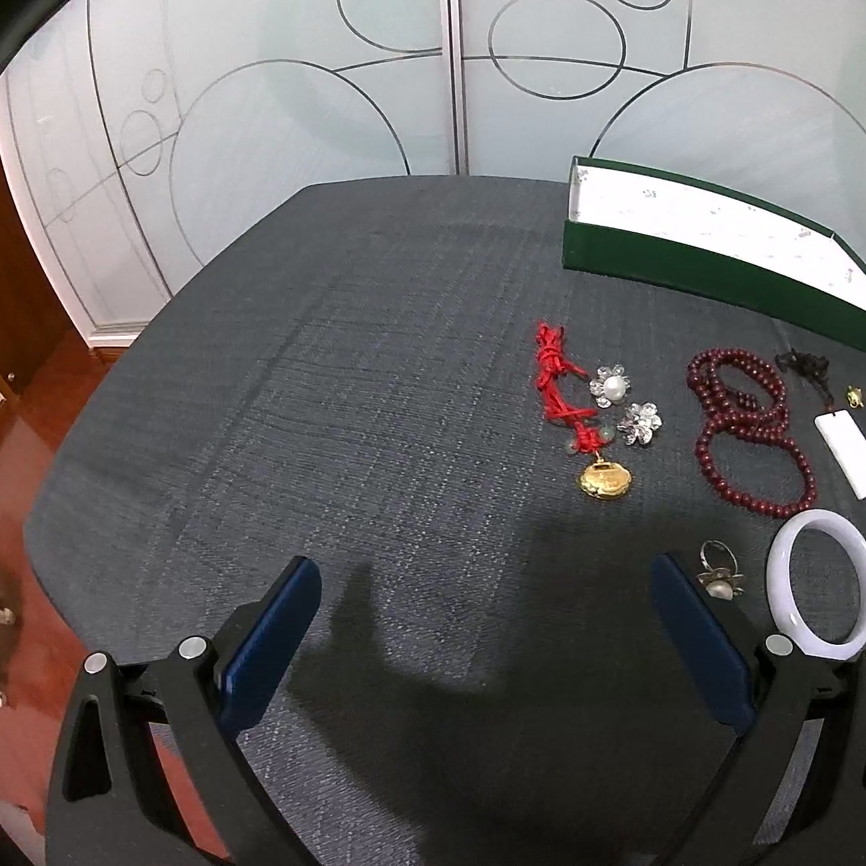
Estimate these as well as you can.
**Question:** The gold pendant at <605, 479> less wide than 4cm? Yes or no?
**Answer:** Yes

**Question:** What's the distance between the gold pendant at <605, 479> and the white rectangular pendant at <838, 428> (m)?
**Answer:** 0.156

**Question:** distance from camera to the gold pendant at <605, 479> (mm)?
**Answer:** 155

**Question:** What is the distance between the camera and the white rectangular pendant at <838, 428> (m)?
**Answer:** 0.169

